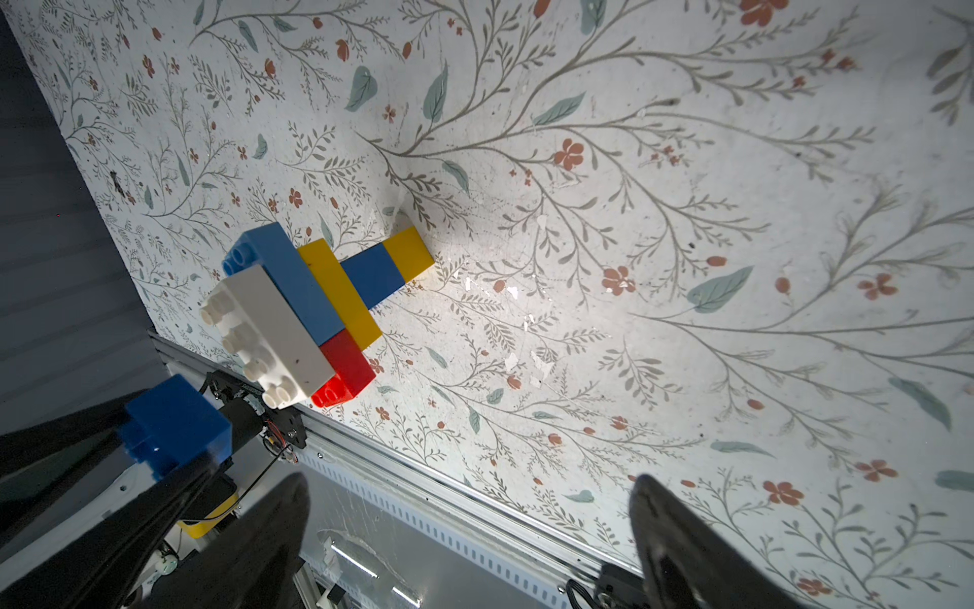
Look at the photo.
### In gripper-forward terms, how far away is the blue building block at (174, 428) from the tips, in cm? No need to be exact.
2cm

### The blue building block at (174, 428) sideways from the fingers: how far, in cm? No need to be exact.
10cm left

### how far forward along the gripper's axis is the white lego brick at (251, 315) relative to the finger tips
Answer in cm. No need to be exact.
7cm

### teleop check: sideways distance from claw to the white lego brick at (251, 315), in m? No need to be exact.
0.10m left

